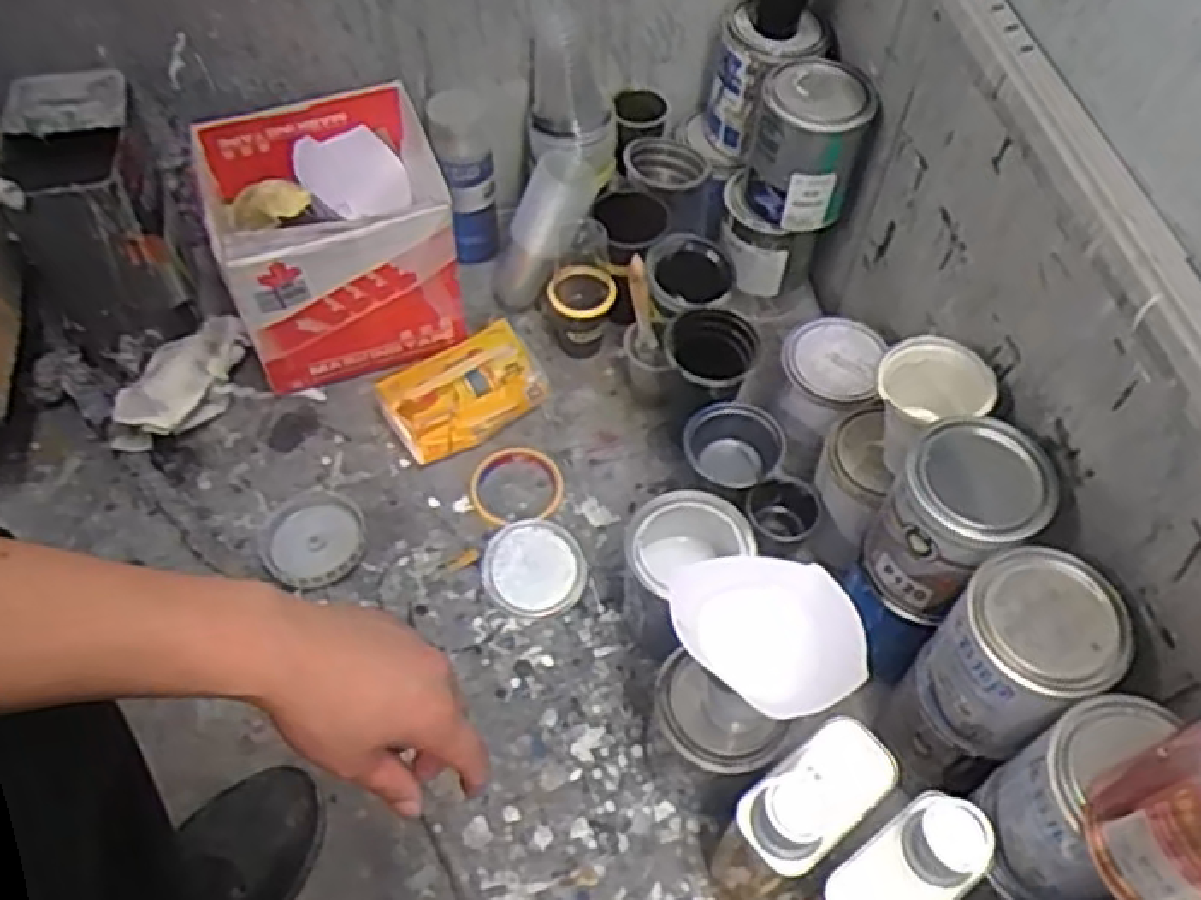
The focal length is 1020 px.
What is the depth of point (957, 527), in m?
0.742
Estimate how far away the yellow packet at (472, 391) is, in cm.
106.3
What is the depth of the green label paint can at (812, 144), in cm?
103.1
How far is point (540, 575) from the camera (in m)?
0.980
